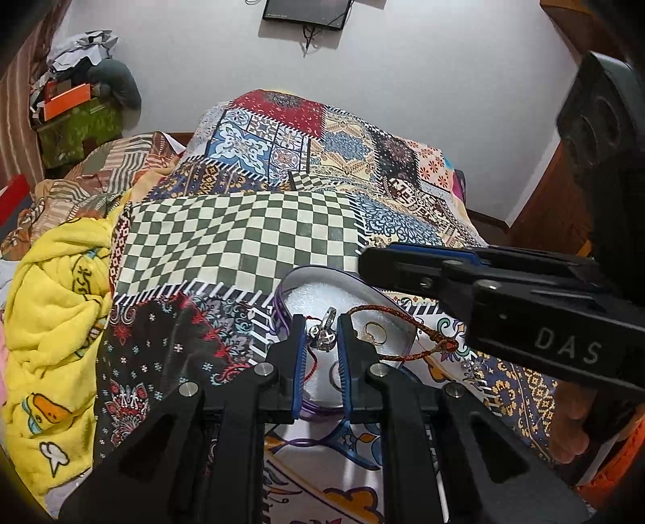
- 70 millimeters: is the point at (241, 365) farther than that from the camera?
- Yes.
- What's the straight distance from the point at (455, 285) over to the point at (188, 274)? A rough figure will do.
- Approximately 172 millimeters.
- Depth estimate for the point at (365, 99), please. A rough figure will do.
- Close to 1138 millimeters.
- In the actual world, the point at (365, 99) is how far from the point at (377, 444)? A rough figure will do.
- They're about 1432 millimeters apart.
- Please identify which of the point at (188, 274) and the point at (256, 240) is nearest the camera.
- It's the point at (188, 274).
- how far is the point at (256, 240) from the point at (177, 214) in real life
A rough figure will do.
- Around 107 millimeters.
